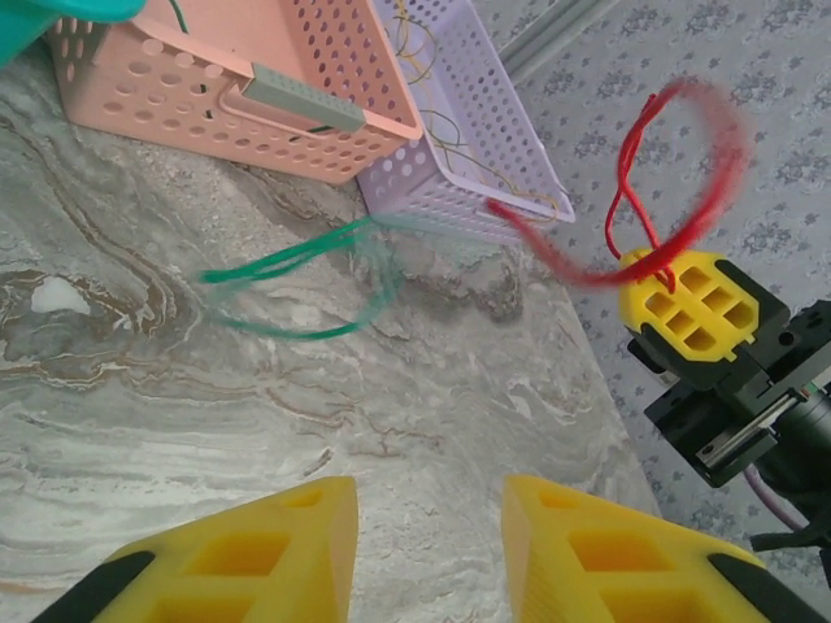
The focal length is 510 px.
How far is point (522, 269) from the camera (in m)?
0.605
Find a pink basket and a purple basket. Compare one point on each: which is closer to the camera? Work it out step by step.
Pink basket: at (146, 81), depth ≈ 23.8 cm
Purple basket: at (429, 184), depth ≈ 37.6 cm
Compare the depths: 23.8 < 37.6
Closer: pink basket
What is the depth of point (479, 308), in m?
0.486
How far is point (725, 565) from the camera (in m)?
0.061
